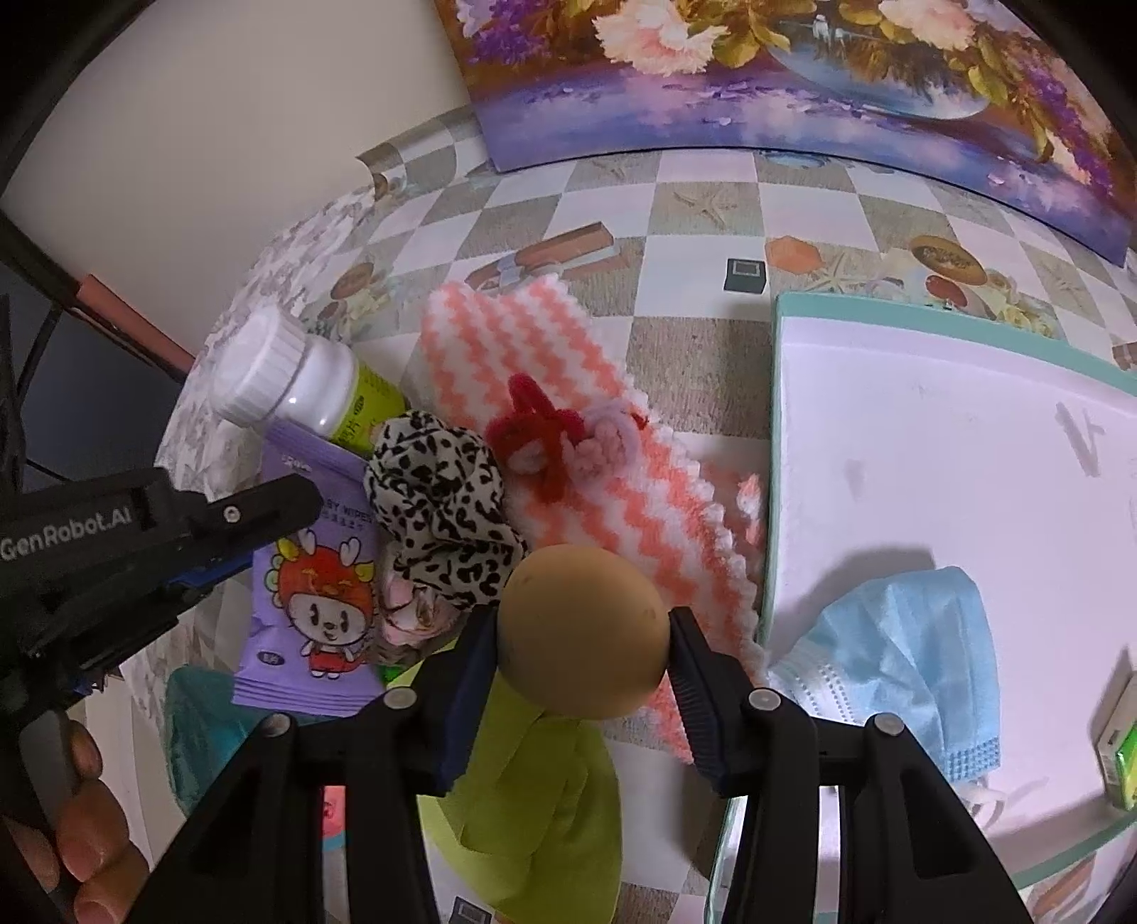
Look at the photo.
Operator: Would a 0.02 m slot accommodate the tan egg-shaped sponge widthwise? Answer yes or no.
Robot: no
